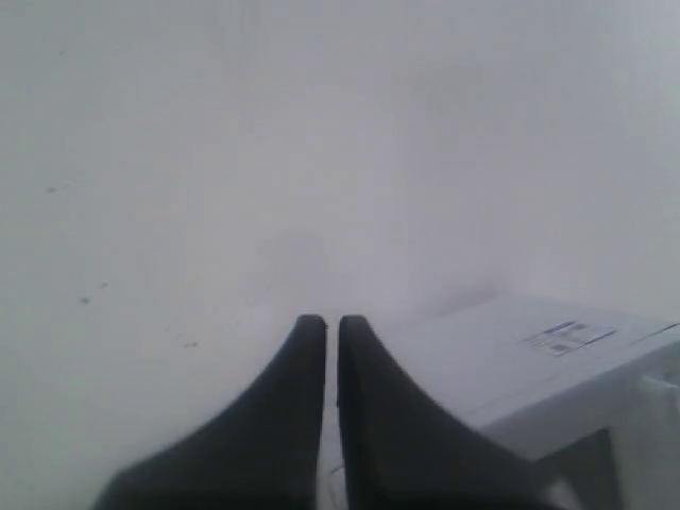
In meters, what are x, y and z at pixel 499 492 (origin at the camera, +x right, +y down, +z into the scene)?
(0.016, 0.026, 0.052)

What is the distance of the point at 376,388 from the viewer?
0.08 meters

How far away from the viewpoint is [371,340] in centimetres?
10.2

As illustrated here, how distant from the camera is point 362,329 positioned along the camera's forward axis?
10.7 cm

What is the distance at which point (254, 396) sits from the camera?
3.11 inches

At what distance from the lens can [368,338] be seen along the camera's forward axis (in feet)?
0.34

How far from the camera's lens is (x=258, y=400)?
7.8 cm

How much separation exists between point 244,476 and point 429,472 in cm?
2.0

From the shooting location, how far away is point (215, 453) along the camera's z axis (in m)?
0.06

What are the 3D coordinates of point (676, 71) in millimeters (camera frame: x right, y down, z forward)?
(211, -100, 330)

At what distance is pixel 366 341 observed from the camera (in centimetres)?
10.1

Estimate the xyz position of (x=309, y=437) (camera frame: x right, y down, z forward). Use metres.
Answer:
(-0.004, 0.026, 0.067)

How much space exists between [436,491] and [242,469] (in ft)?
0.07

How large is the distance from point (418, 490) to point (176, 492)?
23 mm

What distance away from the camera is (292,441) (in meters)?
0.07

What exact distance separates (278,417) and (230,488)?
0.83 inches
